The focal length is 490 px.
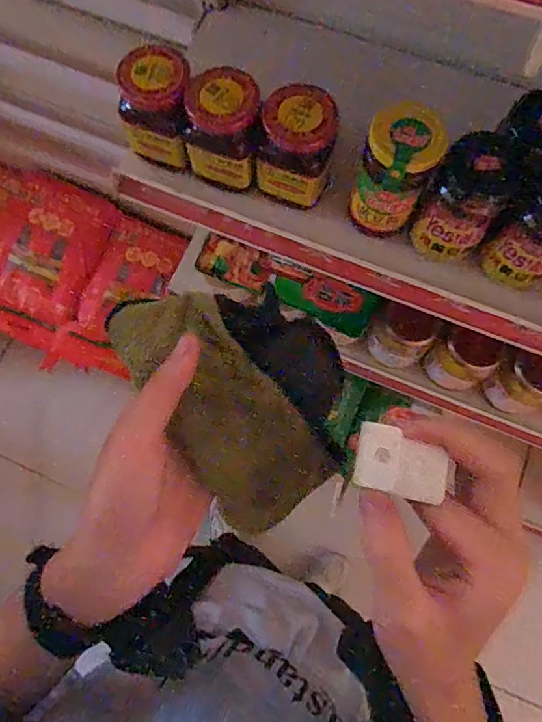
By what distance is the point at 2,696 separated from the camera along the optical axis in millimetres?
305

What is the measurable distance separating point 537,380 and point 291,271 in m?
0.39

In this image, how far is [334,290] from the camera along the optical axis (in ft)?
2.26

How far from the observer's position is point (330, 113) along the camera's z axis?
1.454 ft

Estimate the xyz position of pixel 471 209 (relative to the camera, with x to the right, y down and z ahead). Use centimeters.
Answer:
(17.4, -13.2, 42.8)

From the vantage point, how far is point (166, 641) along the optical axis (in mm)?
348

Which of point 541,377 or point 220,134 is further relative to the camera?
point 541,377

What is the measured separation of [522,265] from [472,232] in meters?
0.06

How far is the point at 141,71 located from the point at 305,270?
33.5cm

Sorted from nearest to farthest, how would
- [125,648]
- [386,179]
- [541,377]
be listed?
[125,648], [386,179], [541,377]

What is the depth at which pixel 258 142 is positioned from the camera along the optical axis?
18.02 inches

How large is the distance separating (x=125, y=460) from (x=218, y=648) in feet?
0.65

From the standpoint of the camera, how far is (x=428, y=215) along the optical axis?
0.47 m

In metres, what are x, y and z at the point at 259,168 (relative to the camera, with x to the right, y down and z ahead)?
(-0.012, -0.193, 0.484)

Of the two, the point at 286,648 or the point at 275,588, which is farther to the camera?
the point at 275,588

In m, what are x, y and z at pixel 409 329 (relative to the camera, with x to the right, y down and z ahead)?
(0.202, -0.047, 0.722)

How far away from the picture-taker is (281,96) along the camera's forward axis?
1.444ft

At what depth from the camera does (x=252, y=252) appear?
0.71 meters

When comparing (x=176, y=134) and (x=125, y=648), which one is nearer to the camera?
(x=125, y=648)

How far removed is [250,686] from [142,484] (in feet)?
0.63

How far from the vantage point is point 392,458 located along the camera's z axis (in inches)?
8.54

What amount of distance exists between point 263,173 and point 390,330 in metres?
0.33

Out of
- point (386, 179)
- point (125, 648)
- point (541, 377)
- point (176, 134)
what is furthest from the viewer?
point (541, 377)
